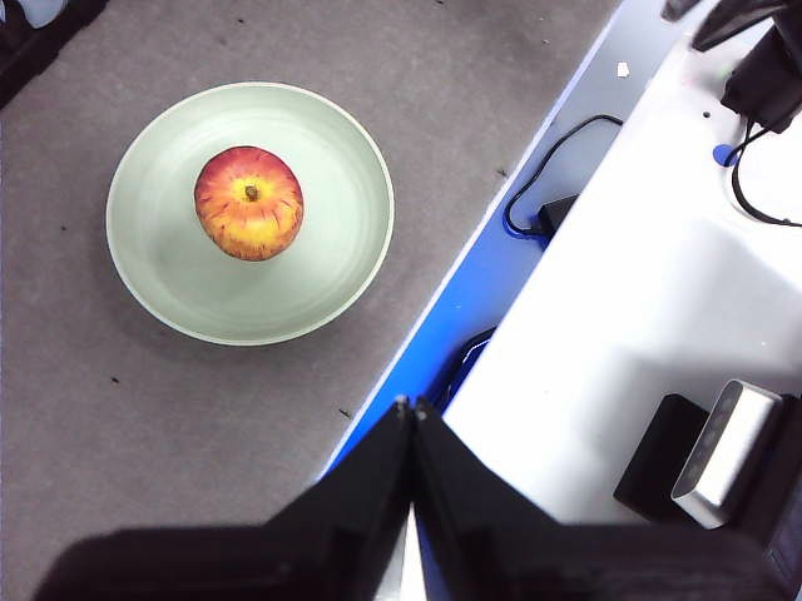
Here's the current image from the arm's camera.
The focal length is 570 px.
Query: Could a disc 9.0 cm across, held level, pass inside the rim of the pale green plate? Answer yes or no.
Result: Yes
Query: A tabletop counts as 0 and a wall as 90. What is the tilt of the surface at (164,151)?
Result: 32°
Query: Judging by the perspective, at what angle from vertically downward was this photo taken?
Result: 14°
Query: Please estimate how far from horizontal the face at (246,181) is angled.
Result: 15°
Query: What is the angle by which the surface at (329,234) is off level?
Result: 2°
